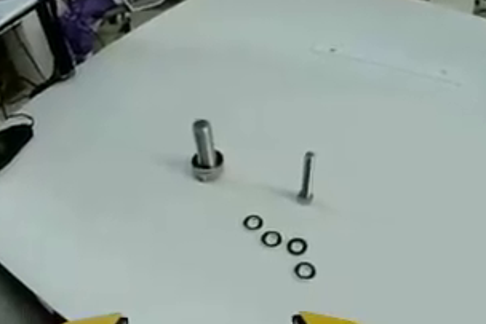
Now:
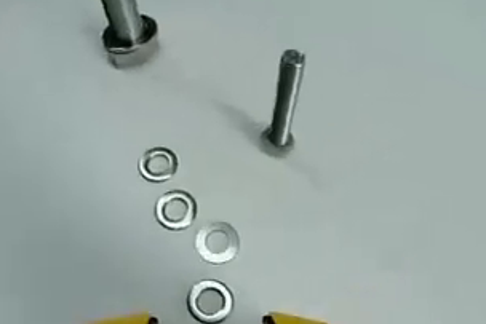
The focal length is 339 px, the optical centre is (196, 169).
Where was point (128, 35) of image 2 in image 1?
[208, 163]
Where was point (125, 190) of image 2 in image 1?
[240, 239]
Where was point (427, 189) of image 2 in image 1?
[384, 196]
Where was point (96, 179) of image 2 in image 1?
[221, 239]
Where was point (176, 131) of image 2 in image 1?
[253, 206]
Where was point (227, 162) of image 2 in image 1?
[285, 213]
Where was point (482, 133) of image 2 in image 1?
[407, 160]
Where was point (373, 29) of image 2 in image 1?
[331, 126]
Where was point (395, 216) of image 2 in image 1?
[372, 213]
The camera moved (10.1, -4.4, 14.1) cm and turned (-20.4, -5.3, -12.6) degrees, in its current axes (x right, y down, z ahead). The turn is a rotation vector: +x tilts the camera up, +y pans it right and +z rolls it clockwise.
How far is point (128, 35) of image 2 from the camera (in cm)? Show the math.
In image 1: (208, 163)
Lens distortion: too large to triangulate
Depth ≈ 18.7 cm
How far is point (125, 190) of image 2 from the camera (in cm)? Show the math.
In image 1: (240, 239)
Lens distortion: small
Corrected for the turn = (240, 239) rotated by (20.4, 5.3, 12.6) degrees = (268, 129)
Shift in x = 268 - 125 = 143 px
Pixels from centre = 268 - 196 = 72 px
Depth = (focal length × move right - pixels from centre × move ahead) / shift = (339 × 10.1 - 72 × 14.1) / 143 = (3423.9 - 1015.2) / 143 = 2408.7 / 143 = 16.8 cm
